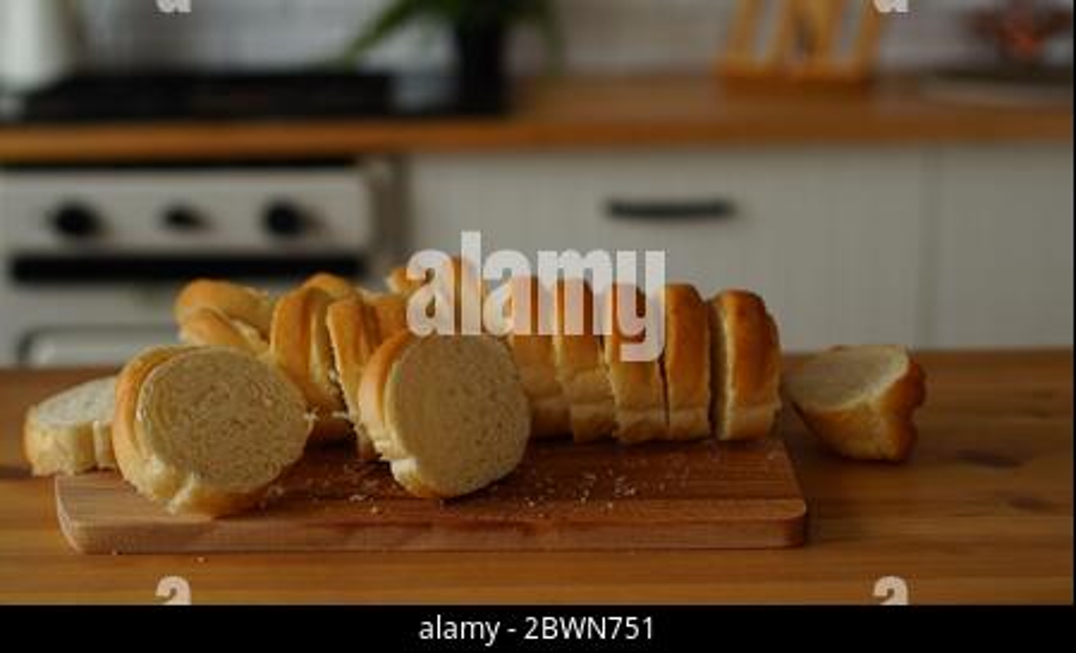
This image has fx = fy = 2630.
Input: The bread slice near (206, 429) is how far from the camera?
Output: 1.37 meters
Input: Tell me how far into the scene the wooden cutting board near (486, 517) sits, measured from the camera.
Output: 1.36 meters
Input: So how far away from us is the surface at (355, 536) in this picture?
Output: 1.35 meters
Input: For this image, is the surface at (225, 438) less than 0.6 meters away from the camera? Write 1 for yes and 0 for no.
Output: 0
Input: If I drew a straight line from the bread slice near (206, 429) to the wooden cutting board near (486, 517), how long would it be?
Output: 0.15 meters
